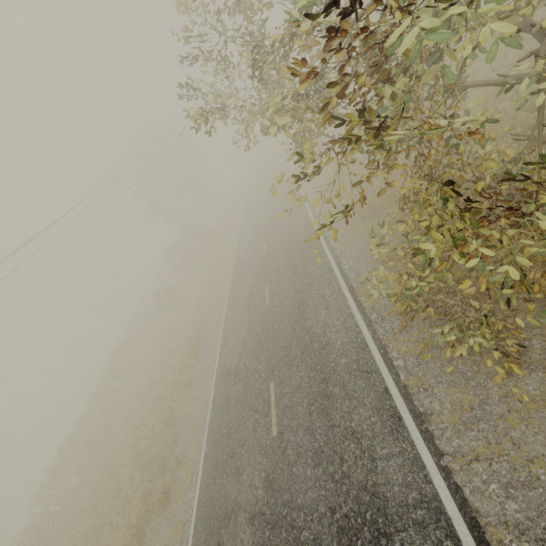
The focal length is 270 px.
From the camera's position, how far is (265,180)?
3073cm

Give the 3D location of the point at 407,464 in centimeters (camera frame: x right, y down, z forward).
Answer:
(256, 365, 521)

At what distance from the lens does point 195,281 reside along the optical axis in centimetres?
2608

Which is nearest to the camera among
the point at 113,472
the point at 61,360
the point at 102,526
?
the point at 102,526

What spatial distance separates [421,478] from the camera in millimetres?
4938

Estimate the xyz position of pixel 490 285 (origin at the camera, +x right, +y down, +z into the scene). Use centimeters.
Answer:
(279, 16, 351)

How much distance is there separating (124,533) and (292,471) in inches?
327

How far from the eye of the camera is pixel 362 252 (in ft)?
34.6

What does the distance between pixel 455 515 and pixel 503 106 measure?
485 inches

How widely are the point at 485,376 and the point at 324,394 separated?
3.71 metres

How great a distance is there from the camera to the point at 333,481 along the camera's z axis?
5.91 m

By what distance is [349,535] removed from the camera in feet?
16.8

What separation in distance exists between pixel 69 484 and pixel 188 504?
15823mm

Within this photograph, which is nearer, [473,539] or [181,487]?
[473,539]

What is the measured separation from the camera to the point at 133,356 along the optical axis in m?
24.5

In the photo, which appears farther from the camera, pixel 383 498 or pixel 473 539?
pixel 383 498

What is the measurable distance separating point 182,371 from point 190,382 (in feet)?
6.61

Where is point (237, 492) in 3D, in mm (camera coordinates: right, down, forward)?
(-977, 6060, 7531)

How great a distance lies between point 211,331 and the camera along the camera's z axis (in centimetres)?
1644

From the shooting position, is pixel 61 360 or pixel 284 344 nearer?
pixel 284 344

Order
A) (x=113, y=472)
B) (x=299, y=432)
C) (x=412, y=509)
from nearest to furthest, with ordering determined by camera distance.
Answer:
(x=412, y=509) → (x=299, y=432) → (x=113, y=472)
